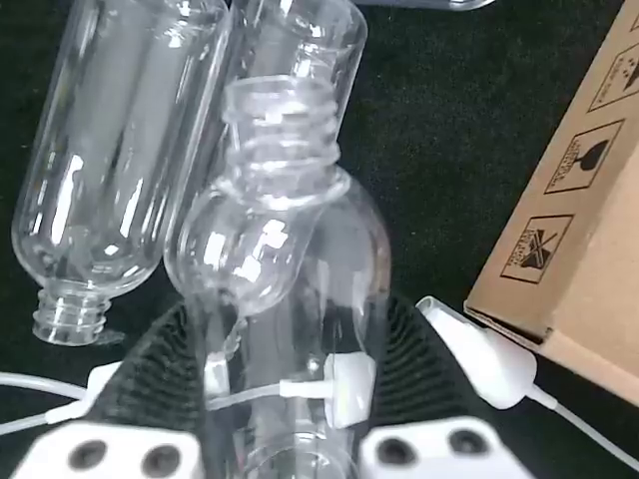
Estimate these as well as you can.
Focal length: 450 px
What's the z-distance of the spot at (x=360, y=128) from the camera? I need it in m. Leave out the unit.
0.163
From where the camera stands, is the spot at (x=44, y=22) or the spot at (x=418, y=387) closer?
spot at (x=418, y=387)
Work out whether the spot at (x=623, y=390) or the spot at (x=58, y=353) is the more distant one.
spot at (x=58, y=353)
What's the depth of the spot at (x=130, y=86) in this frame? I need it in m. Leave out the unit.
0.136
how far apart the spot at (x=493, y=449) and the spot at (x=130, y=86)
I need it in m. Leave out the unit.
0.131
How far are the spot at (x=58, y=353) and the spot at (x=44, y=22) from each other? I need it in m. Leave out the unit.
0.114
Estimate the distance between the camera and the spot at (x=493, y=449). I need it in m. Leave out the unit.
0.076
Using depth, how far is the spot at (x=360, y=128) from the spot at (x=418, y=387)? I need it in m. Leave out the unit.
0.099
